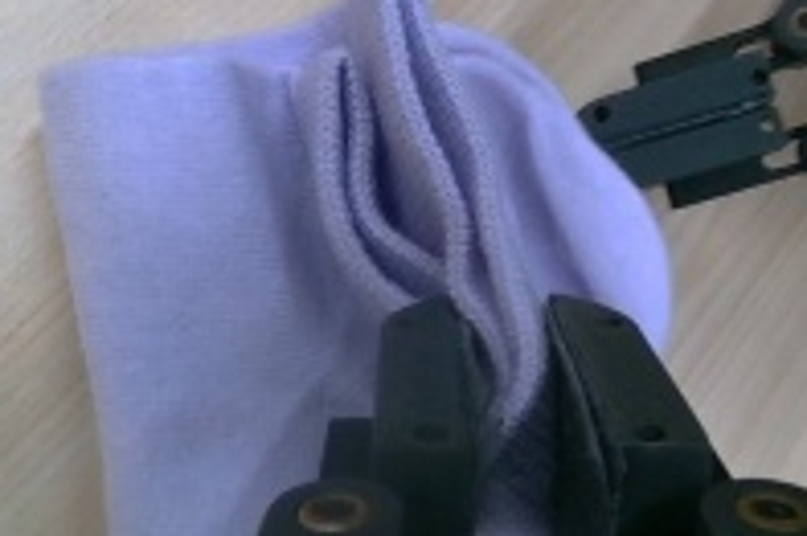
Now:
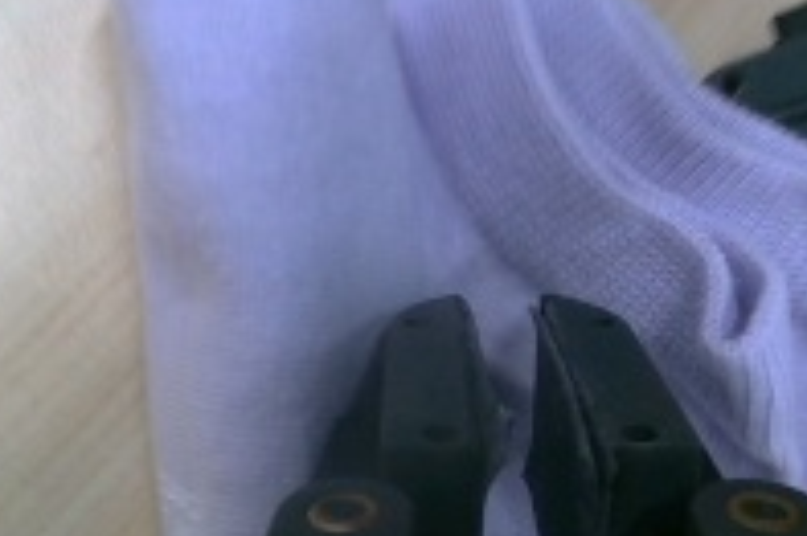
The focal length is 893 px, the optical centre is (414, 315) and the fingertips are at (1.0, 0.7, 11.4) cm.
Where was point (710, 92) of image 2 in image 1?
[578, 120]
